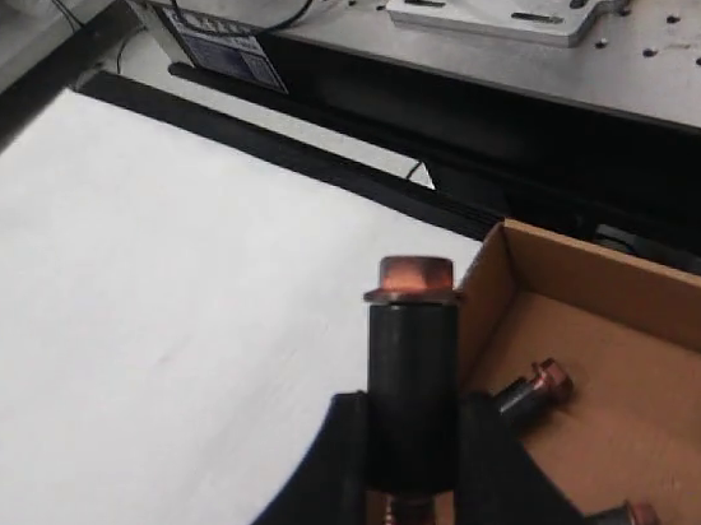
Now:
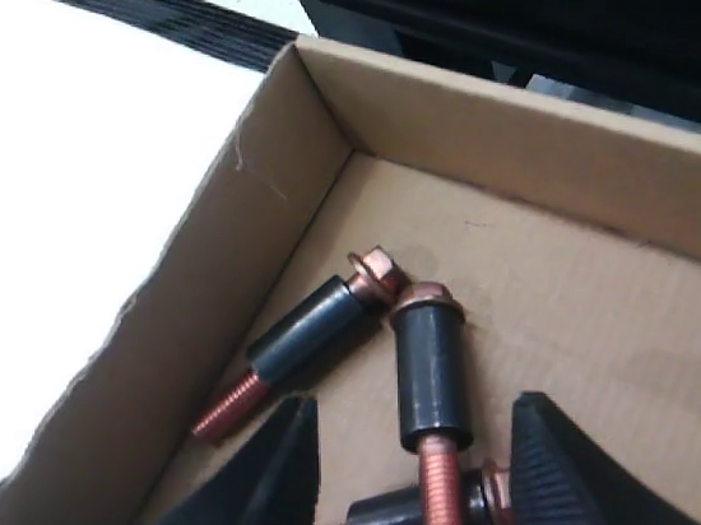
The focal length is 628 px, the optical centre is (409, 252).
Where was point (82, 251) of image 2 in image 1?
[307, 347]
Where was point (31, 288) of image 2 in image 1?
[271, 372]
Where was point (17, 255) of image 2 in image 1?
[259, 348]
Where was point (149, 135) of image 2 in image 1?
[352, 268]
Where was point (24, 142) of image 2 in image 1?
[260, 269]
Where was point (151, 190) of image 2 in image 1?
[355, 306]
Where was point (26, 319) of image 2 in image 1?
[268, 393]
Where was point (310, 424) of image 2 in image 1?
on the gripper
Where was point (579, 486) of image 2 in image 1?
on the gripper
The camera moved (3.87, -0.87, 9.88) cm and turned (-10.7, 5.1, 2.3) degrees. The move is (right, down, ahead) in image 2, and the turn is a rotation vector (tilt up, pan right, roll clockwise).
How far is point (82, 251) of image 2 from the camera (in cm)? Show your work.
In image 1: (307, 347)
Lens distortion: small
Without the rotation = (307, 347) rotated by (10.7, -5.1, -2.3) degrees = (252, 235)
Disparity in x = 252 - 82 = 170 px
Pixels from centre = 252 - 409 = -157 px
Depth = (focal length · move right - pixels from centre · move ahead) / disparity = (628 · 3.87 - (-157) · 9.88) / 170 = (2430.36 - (-1551.16)) / 170 = 3981.52 / 170 = 23.4 cm
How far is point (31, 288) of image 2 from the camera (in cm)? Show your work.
In image 1: (271, 372)
Lens distortion: small
Without the rotation = (271, 372) rotated by (10.7, -5.1, -2.3) degrees = (217, 261)
Disparity in x = 217 - 31 = 186 px
Pixels from centre = 217 - 409 = -192 px
Depth = (focal length · move right - pixels from centre · move ahead) / disparity = (628 · 3.87 - (-192) · 9.88) / 186 = (2430.36 - (-1896.96)) / 186 = 4327.32 / 186 = 23.3 cm
